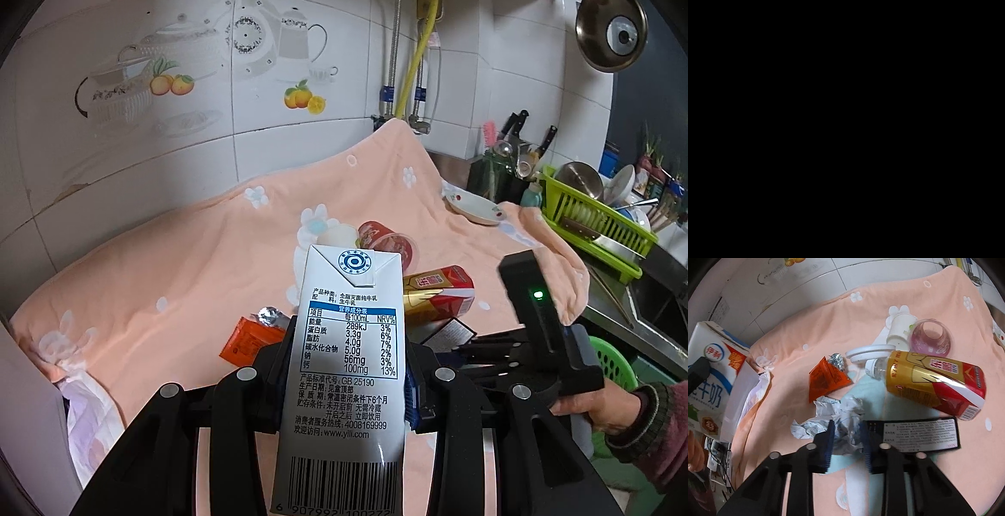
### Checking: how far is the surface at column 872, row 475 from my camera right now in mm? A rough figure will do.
approximately 126 mm

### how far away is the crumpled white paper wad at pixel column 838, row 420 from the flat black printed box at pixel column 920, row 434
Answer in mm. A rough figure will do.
approximately 95 mm

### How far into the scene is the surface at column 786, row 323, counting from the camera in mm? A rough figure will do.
approximately 308 mm

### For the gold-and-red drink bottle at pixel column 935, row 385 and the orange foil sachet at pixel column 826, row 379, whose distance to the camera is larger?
the orange foil sachet

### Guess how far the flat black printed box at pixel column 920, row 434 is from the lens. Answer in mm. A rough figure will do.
approximately 117 mm

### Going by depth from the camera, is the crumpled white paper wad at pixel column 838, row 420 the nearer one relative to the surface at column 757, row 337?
yep

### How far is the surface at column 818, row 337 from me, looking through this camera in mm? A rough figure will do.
approximately 340 mm

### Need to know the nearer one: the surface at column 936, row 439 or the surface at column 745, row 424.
the surface at column 936, row 439

